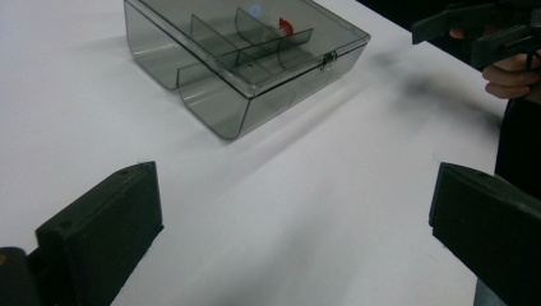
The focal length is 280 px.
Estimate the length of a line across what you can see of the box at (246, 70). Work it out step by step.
Actual size ≈ 19.7 cm
Edge pixels: (144, 70), (348, 70)
Apparent size = 348 − 144 = 204 px
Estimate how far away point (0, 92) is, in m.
0.169
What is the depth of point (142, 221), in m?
0.078
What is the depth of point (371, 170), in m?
0.226
